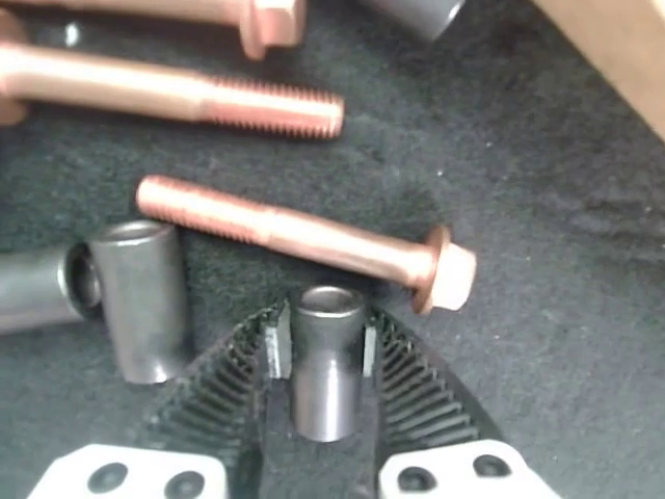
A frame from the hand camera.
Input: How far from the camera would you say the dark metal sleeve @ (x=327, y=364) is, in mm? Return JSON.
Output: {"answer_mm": 118}
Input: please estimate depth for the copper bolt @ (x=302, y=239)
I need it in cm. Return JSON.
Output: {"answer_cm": 12.5}
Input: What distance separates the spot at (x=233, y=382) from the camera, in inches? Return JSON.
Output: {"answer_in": 4.0}
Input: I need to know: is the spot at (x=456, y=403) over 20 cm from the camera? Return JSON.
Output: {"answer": false}
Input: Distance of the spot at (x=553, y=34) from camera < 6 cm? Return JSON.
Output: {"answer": false}
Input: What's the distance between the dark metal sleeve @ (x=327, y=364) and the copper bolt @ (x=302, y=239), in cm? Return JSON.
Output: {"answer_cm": 3.3}
